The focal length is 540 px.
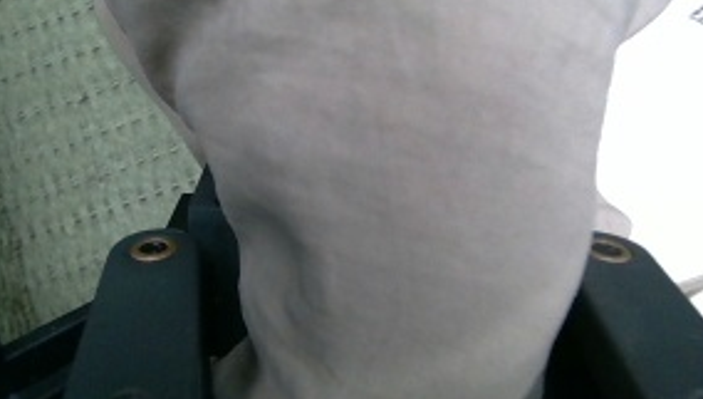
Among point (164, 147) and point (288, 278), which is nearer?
point (288, 278)

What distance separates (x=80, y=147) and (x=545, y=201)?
0.999 feet

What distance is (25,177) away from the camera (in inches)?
11.72

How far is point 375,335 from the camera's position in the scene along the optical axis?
0.063m

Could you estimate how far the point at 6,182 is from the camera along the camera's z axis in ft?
0.971

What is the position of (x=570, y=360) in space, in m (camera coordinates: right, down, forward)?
(0.029, 0.021, 0.074)

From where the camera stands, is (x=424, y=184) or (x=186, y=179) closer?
(x=424, y=184)

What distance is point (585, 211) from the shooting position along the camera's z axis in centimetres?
6.7

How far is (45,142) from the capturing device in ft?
0.991

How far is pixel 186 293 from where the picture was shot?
2.79 inches

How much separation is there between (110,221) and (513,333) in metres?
0.282

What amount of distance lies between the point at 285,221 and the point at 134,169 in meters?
0.275

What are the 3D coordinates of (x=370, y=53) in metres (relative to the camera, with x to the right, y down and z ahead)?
(0.002, -0.015, 0.055)

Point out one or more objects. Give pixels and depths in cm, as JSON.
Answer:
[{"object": "cloth", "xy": [399, 154], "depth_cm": 5.7}]

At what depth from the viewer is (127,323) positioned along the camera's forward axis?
6.5 centimetres

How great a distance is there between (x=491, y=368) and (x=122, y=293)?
4.7 cm

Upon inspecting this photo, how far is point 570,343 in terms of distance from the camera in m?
0.074
